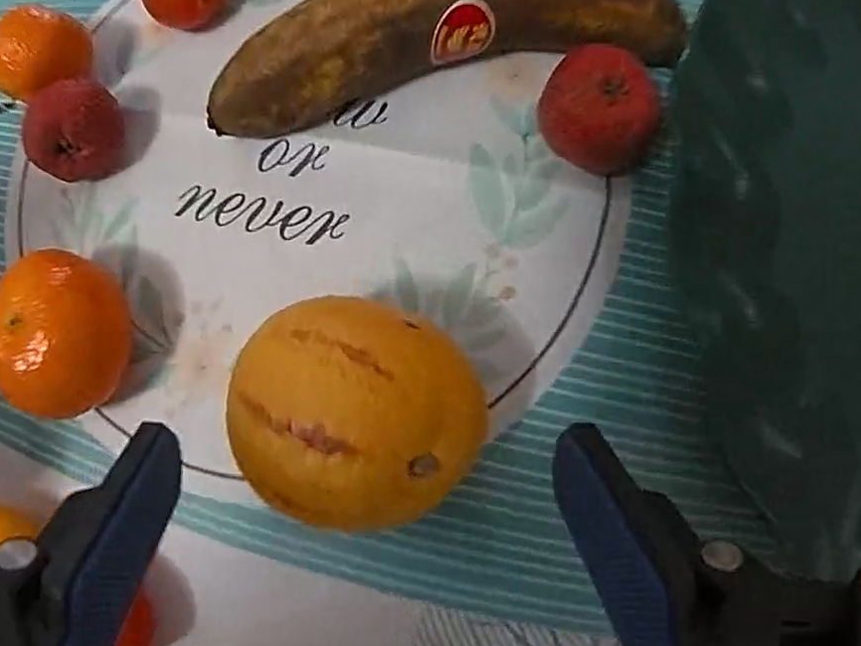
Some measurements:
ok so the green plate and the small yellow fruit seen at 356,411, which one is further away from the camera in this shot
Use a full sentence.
Between the green plate and the small yellow fruit seen at 356,411, the object deeper in the scene is the green plate.
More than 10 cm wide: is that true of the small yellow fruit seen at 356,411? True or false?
false
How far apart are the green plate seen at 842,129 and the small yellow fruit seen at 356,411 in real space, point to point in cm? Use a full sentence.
Taking depth into account, the green plate seen at 842,129 and the small yellow fruit seen at 356,411 are 17 cm apart.
